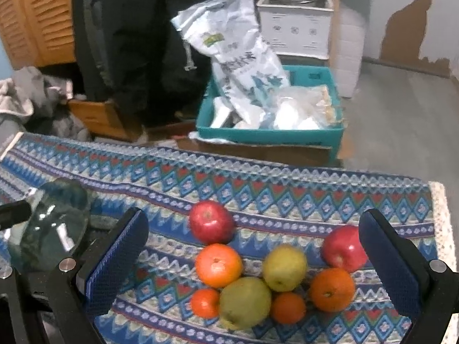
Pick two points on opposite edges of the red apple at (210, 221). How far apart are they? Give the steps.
Actual size ~ 6.8 cm
Edge pixels: (188, 223), (233, 220)
Size in pixels = sqrt((233 - 188)**2 + (223 - 220)**2) = 45 px
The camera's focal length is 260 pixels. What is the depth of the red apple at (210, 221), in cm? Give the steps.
Distance = focal length * actual size / size in pixels = 260 * 6.8 / 45 = 39.3 cm
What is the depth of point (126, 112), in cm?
71.5
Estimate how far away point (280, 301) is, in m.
0.29
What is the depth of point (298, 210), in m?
0.42
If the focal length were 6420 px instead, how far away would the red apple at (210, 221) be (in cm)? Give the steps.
Distance = focal length * actual size / size in pixels = 6420 * 6.8 / 45 = 970.1 cm
